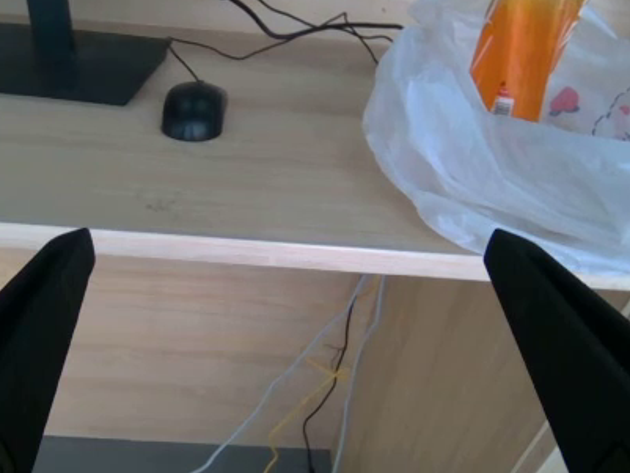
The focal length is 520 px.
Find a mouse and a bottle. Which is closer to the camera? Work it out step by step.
Mouse: pixel (195, 107), depth ~ 41.7 cm
Bottle: pixel (536, 3), depth ~ 35.4 cm
Compare the depths: 35.4 < 41.7
Closer to the camera: bottle
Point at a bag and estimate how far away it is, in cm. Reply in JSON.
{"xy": [621, 183], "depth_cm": 22.0}
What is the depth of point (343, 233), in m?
0.325
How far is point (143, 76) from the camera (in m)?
0.502
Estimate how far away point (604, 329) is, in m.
0.095
